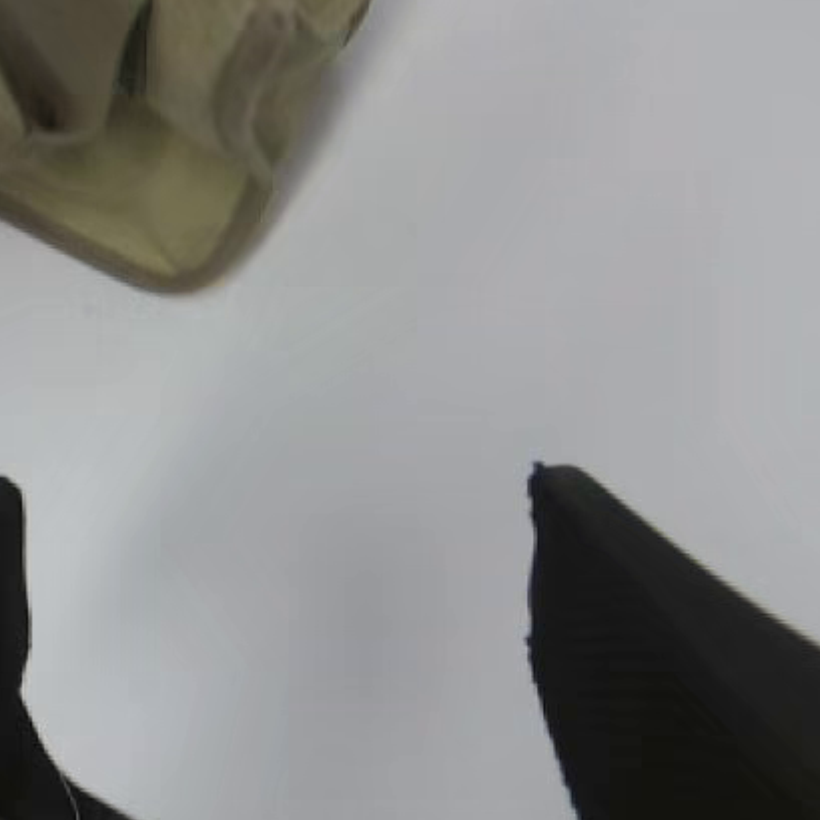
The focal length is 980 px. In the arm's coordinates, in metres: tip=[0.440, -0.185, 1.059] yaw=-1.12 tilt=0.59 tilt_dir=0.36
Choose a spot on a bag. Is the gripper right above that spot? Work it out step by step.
Bag: at (99, 71)
Going straight down, the gripper lands at: (229, 520)
Offset right in the image ≈ -0.042 m
Offset up in the image ≈ 0.130 m
Image right, in the arm's axes = (cos(yaw), sin(yaw)) = (cos(-1.12), sin(-1.12)) = (0.436, -0.900)
Image up, in the arm's axes = (-sin(yaw), cos(yaw)) = (0.900, 0.436)
Move = offset right * image right + offset up * image up = -0.042 * (0.436, -0.900) + 0.130 * (0.900, 0.436) = (0.099, 0.094) m
Target = tip + move = (0.440, -0.185) + (0.099, 0.094) = (0.539, -0.091) m
Distance to move = sqrt(0.099^2 + 0.094^2) = 0.137 m
Lined up (within 0.02 m)? 0.137 >= 0.02, so no
